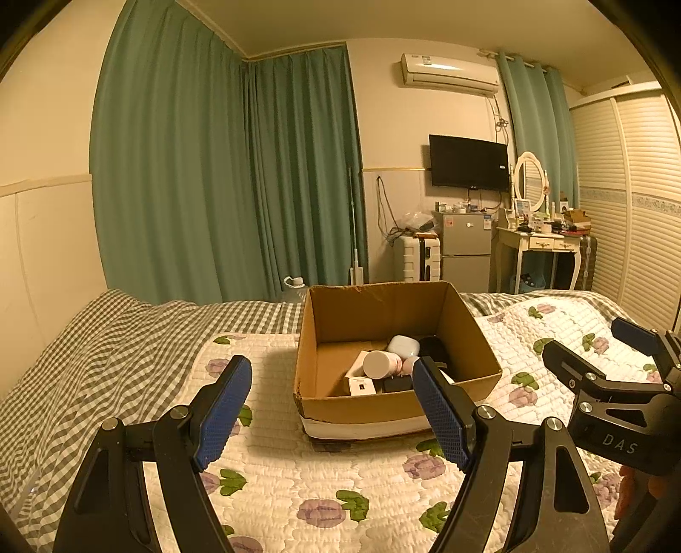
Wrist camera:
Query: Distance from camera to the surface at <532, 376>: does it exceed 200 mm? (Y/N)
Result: Y
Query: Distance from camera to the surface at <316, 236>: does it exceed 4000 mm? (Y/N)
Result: N
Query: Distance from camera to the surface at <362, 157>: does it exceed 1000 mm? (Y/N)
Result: Y
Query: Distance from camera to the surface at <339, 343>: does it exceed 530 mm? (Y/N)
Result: N
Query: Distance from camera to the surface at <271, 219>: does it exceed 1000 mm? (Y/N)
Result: Y
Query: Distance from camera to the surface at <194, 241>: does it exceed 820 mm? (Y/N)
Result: Y
